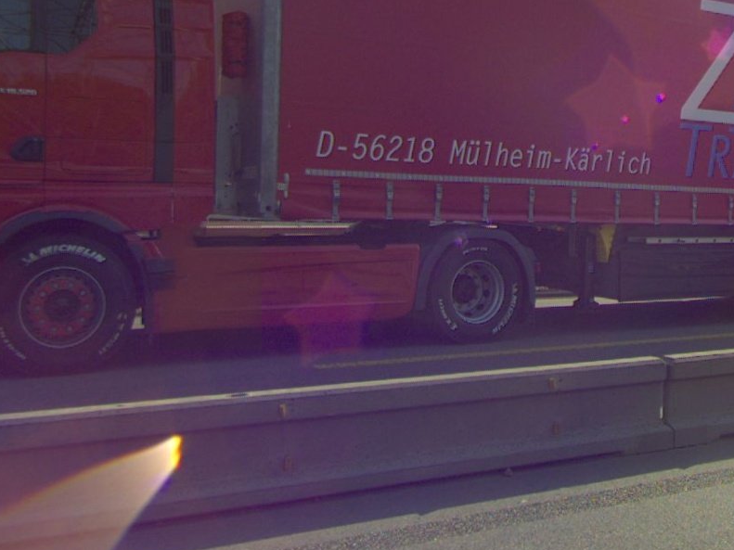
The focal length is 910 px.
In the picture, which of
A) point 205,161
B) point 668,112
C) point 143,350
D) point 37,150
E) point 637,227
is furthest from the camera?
point 637,227

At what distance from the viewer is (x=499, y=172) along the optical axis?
8769mm

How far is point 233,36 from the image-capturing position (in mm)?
8346

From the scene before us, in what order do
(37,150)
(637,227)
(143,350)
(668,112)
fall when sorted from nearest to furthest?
(37,150)
(143,350)
(668,112)
(637,227)

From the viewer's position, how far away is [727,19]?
9778 mm

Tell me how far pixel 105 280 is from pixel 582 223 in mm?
4792

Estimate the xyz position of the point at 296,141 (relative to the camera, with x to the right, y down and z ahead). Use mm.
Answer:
(-577, -1103, 7940)

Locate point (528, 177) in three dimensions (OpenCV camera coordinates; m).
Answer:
(1.60, -0.92, 8.92)

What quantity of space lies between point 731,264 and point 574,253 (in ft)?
5.98

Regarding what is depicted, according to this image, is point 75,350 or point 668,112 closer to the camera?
point 75,350

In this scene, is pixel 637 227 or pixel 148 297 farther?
pixel 637 227

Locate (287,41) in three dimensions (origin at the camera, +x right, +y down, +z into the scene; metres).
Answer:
(-0.66, -1.90, 7.83)

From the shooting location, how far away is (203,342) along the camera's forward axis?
334 inches

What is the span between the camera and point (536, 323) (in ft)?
31.4

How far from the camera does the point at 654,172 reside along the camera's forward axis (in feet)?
30.9

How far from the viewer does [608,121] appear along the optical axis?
921cm

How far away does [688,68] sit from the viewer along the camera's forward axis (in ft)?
31.6

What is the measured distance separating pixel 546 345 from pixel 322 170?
8.68 ft

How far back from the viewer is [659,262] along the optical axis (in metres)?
9.53

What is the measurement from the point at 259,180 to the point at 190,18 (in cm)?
140

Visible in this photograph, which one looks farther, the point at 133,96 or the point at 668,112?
the point at 668,112

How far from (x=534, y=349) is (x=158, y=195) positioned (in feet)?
11.1

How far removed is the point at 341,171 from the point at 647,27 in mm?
3786
